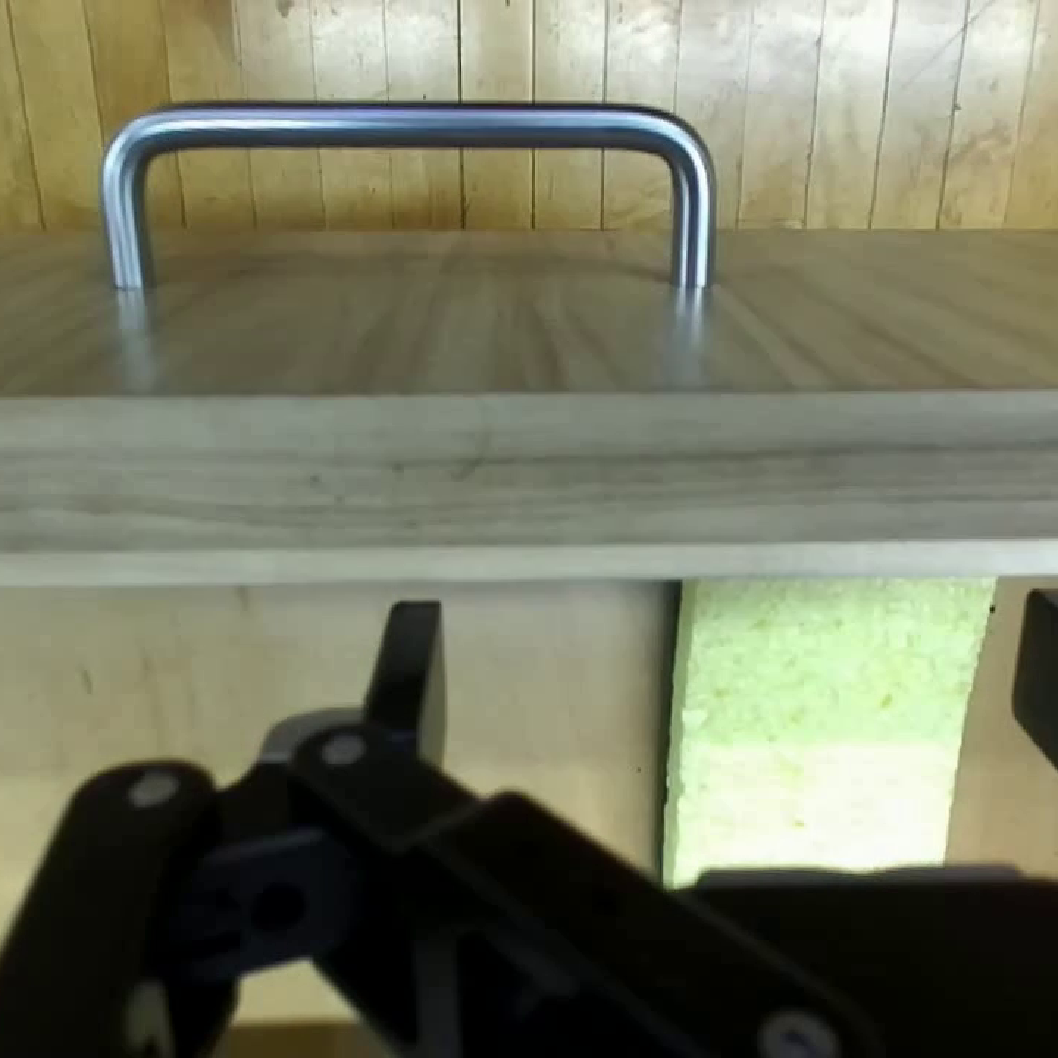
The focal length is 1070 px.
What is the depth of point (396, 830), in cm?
9.9
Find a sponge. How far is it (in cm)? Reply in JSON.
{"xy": [823, 733], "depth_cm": 25.0}
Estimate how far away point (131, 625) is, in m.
0.255
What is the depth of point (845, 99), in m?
0.880
